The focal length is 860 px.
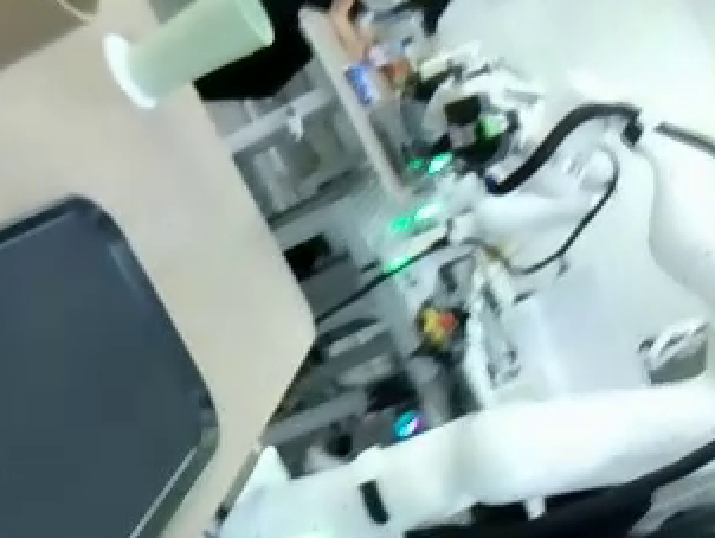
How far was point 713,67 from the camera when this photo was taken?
4.70m

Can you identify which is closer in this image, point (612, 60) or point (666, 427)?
point (666, 427)

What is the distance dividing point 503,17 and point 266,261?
415.1 cm

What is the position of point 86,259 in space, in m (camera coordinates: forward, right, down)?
(0.711, -0.230, -0.009)

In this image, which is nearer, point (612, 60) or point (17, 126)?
point (17, 126)

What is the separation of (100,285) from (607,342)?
2.02 m

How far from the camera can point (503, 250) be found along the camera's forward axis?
244.6 centimetres

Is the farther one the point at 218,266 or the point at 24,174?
the point at 218,266

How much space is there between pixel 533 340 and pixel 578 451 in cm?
166.5

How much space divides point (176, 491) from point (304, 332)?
1.546 feet

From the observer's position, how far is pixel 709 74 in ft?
15.46

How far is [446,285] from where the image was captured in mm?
2616

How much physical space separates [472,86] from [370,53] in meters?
1.57

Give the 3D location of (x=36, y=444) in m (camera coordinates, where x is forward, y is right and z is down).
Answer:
(0.553, -0.218, 0.120)

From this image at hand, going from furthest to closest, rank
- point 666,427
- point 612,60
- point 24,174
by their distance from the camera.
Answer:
point 612,60 > point 666,427 > point 24,174

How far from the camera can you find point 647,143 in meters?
1.04

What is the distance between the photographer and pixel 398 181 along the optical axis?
2335 mm

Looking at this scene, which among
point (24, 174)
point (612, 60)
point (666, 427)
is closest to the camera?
point (24, 174)

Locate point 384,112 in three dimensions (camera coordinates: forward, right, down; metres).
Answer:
(2.439, 0.081, -0.446)

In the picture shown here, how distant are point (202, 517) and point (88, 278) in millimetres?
227

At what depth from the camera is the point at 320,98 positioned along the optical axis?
2342 mm

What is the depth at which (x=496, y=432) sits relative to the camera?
3.124 feet

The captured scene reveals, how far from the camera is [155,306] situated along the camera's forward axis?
77.6 centimetres
